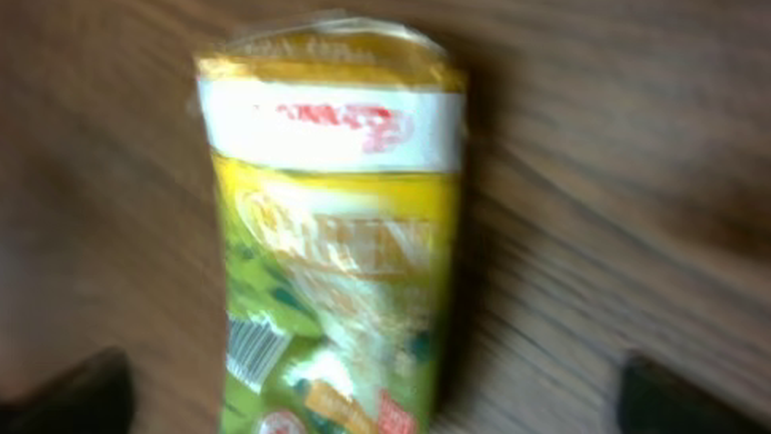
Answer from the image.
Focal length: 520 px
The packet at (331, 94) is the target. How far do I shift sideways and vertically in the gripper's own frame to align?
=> left 0.3 in; up 1.8 in
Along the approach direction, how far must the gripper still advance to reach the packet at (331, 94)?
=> roughly 1.2 in
